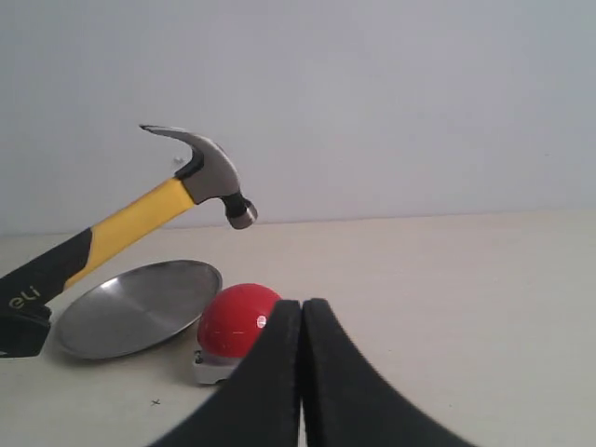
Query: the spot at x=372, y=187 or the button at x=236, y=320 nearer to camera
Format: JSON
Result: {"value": "button at x=236, y=320"}
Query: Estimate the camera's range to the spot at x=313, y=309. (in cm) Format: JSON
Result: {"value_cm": 10.8}
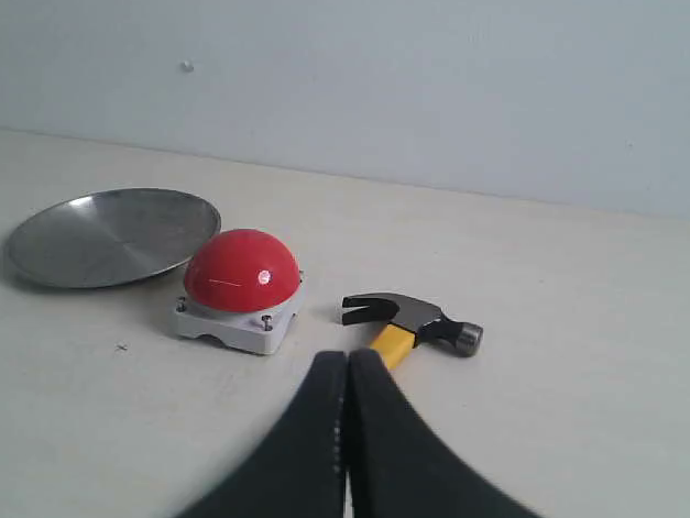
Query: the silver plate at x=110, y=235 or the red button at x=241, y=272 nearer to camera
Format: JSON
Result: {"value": "red button"}
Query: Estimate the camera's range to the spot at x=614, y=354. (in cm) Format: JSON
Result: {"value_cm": 43.5}
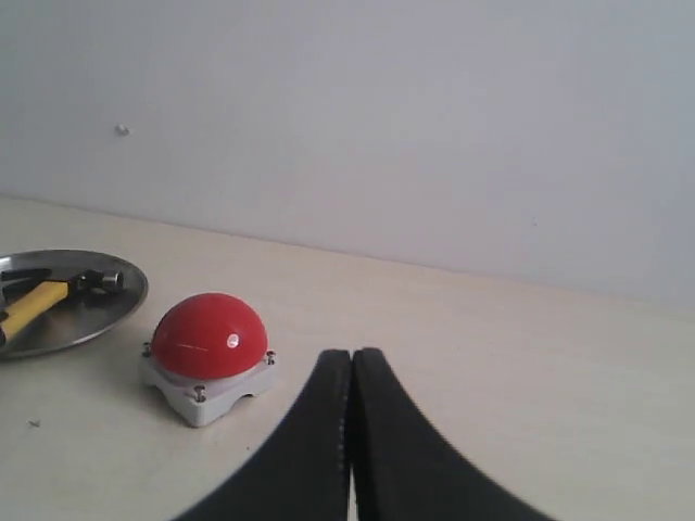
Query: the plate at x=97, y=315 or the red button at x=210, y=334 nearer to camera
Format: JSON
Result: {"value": "red button"}
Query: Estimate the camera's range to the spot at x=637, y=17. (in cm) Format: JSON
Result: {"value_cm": 56.4}
